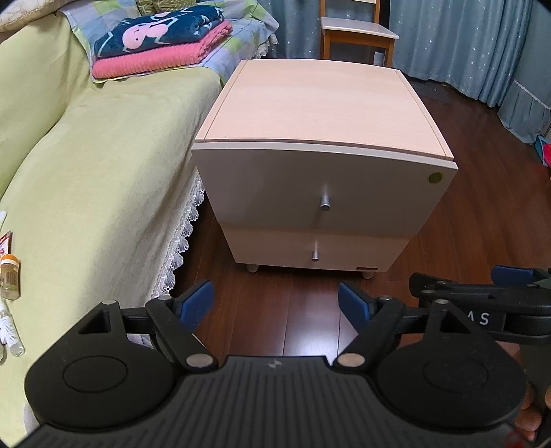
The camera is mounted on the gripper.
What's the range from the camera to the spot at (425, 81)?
The spot at (425, 81) has a depth from the camera of 1406 millimetres.
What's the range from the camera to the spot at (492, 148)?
The spot at (492, 148) has a depth from the camera of 1067 millimetres.
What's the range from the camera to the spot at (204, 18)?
The spot at (204, 18) has a depth from the camera of 677 millimetres.
